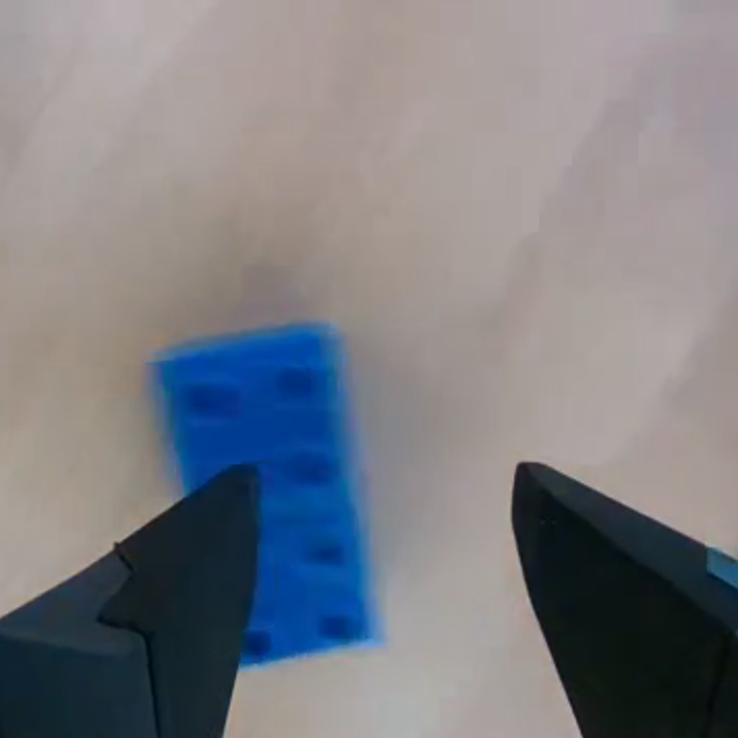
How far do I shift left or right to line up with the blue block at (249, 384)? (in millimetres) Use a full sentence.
The lateral move that lines the hand up with the blue block at (249, 384) is 21 mm left.
